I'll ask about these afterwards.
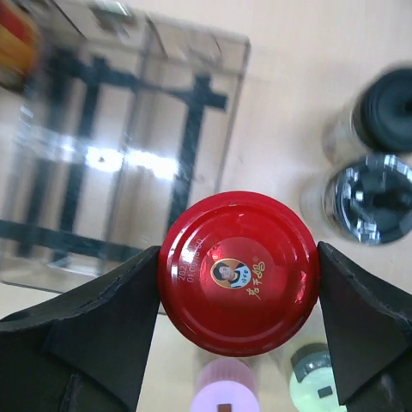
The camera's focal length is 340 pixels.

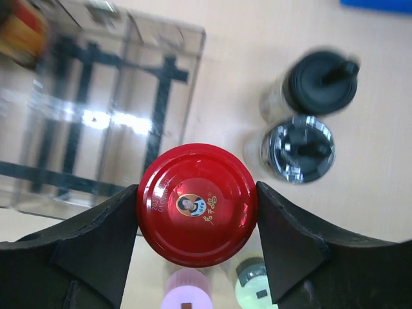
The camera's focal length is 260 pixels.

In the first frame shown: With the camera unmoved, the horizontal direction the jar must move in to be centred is left.
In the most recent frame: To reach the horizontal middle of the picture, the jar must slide left.
